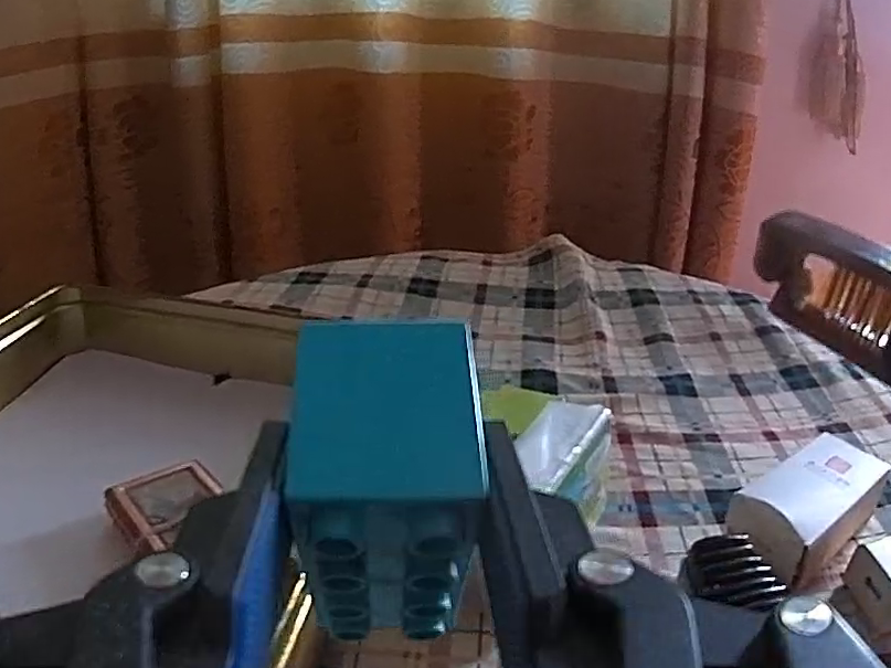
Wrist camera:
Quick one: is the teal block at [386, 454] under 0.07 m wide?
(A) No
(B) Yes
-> (B) Yes
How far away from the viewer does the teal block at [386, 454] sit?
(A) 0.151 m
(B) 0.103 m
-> (B) 0.103 m
